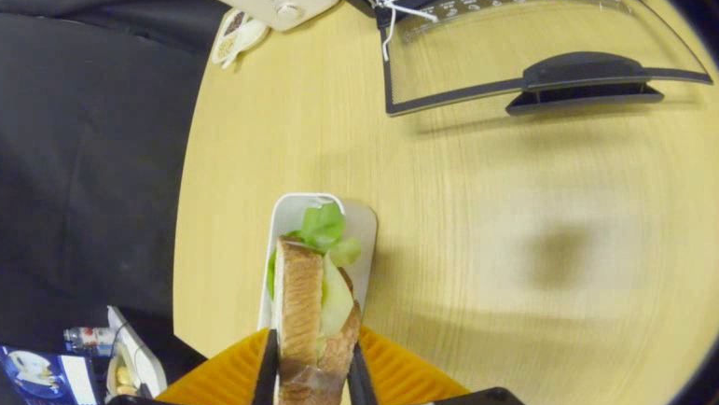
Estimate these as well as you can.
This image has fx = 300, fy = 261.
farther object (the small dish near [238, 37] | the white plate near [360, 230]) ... small dish
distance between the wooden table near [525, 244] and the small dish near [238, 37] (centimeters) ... 53.2
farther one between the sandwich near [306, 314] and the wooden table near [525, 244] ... wooden table
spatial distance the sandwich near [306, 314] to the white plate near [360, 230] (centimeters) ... 11.6
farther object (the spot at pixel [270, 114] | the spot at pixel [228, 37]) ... spot at pixel [228, 37]
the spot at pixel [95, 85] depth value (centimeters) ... 49.7
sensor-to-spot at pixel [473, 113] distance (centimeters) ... 21.5
